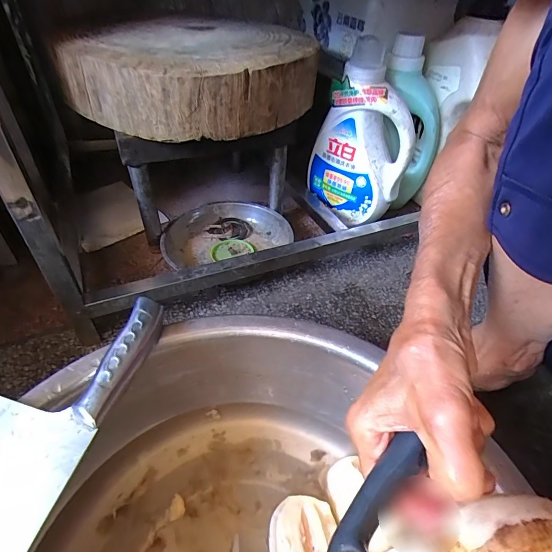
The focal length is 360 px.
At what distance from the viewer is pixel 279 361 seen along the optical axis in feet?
1.238

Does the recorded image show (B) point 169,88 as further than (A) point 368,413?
Yes

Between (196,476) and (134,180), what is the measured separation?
1.303 ft

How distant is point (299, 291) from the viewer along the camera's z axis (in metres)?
0.570

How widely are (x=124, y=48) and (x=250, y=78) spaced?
172 millimetres

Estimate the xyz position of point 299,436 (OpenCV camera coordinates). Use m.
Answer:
(0.025, 0.173, 0.389)

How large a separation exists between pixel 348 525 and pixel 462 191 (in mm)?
243

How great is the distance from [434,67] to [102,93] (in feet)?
1.836

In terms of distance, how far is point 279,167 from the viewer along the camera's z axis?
609mm

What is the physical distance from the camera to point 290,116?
0.535 metres

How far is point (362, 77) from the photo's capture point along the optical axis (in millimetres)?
542

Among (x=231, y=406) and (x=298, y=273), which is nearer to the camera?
(x=231, y=406)

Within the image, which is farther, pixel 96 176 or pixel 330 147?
pixel 96 176

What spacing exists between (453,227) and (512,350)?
17.6 centimetres

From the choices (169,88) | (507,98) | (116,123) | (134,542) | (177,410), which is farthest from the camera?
(116,123)

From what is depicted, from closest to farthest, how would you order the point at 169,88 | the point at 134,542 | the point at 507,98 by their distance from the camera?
1. the point at 507,98
2. the point at 134,542
3. the point at 169,88

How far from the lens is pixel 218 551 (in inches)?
12.42

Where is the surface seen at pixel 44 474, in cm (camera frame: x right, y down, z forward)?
(-15.9, 13.7, 24.8)

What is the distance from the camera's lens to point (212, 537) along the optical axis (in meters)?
0.322

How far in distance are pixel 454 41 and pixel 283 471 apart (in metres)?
0.705

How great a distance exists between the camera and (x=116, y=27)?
1.754ft

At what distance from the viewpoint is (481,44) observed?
1.923 feet

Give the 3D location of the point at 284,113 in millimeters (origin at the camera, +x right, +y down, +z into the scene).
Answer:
(13, -235, 522)
